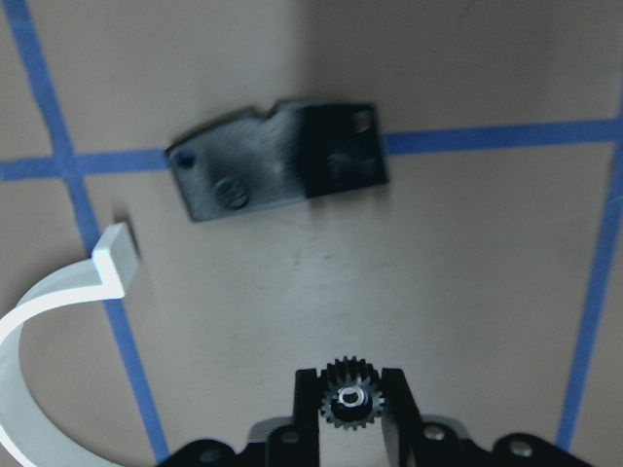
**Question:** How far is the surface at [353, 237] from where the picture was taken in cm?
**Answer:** 21.4 centimetres

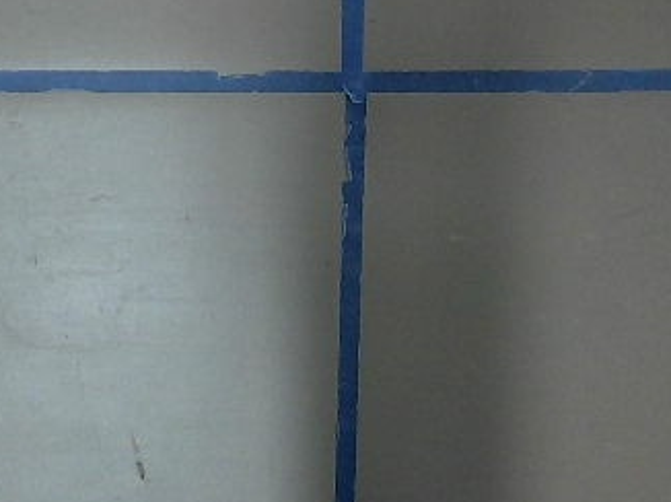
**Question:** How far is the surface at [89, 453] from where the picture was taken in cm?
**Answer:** 47.3 centimetres

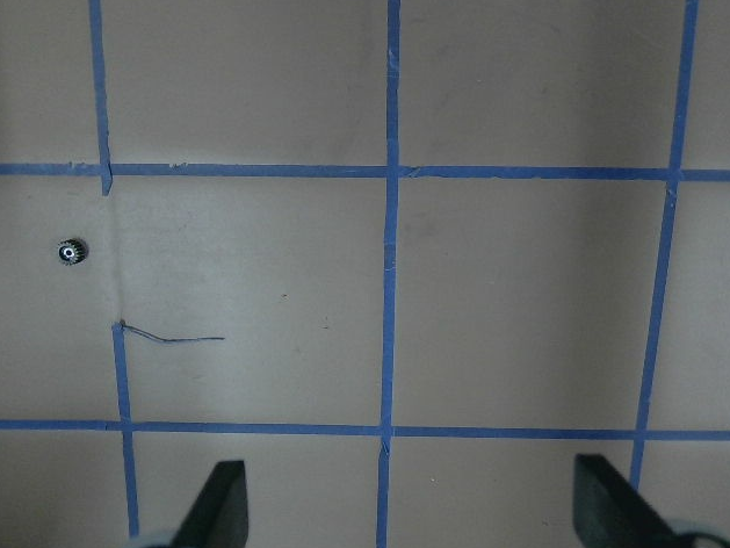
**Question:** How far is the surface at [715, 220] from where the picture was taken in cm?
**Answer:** 46.2 centimetres

